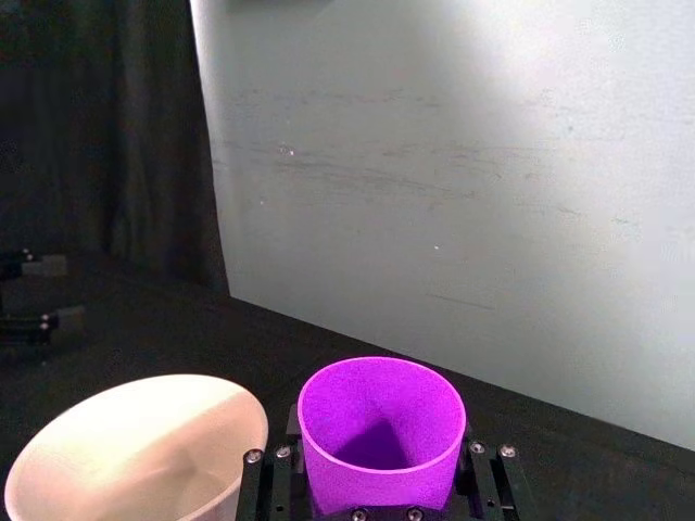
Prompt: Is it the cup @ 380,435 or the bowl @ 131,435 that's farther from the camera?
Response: bowl

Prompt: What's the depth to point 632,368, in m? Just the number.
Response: 0.64

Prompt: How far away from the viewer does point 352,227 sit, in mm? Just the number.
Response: 837

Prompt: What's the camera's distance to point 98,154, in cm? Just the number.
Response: 89

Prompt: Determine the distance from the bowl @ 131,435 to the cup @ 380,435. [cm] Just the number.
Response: 21

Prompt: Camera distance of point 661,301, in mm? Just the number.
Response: 595

